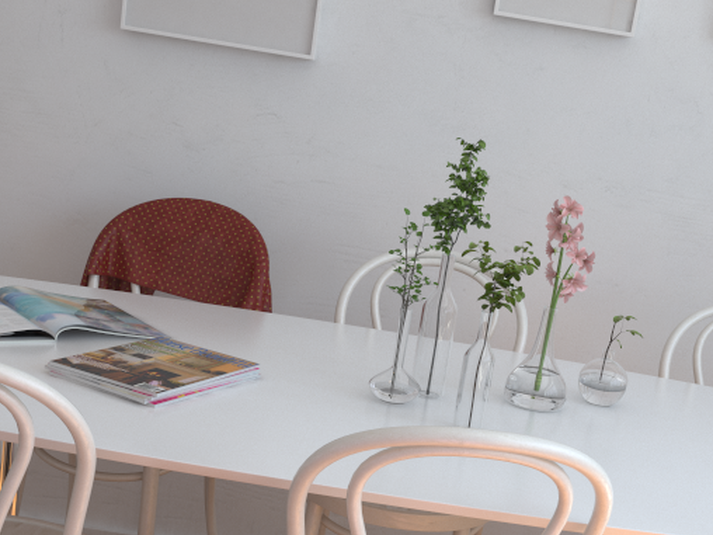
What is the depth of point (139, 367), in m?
1.89
